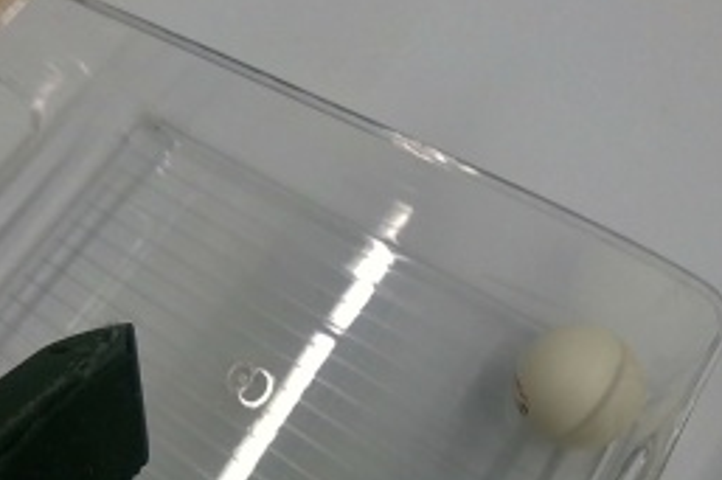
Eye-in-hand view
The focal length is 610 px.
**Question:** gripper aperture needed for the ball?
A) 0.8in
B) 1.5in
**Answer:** B

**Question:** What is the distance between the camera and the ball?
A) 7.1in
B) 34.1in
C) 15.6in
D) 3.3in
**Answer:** A

